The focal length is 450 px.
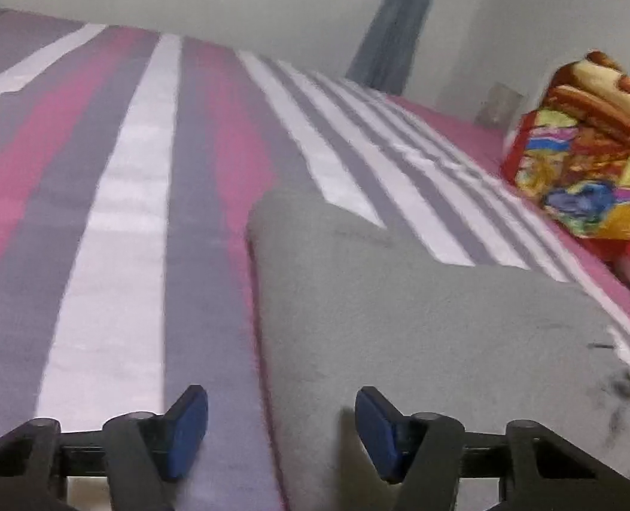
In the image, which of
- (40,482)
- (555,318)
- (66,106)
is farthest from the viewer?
(66,106)

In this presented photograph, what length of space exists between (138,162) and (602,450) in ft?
1.266

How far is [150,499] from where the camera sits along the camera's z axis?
0.209 ft

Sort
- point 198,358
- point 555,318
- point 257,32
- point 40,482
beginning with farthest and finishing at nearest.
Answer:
point 257,32
point 555,318
point 198,358
point 40,482

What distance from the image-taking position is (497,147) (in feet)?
4.124

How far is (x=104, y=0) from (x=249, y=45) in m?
0.646

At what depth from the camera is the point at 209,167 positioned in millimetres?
384

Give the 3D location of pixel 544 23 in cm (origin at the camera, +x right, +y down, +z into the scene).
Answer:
(97.7, -98.4, 151.1)

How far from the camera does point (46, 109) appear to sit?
0.377 meters

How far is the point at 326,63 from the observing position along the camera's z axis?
6.243ft

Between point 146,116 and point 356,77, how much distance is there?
65.69 inches

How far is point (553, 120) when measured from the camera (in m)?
0.901

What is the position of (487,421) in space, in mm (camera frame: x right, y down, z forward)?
(80, 73, 182)

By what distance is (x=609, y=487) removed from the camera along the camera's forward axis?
59mm

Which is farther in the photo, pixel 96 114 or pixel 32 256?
pixel 96 114

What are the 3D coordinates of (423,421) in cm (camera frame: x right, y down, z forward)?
(2.7, 4.0, 10.3)

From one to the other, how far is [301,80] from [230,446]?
0.873 meters

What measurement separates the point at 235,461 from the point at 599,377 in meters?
0.220

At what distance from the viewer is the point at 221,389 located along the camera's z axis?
0.651 ft

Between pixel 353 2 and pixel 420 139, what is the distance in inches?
50.79

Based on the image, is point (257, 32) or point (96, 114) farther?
point (257, 32)

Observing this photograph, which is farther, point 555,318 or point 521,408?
point 555,318

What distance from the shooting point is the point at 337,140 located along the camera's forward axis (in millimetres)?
613
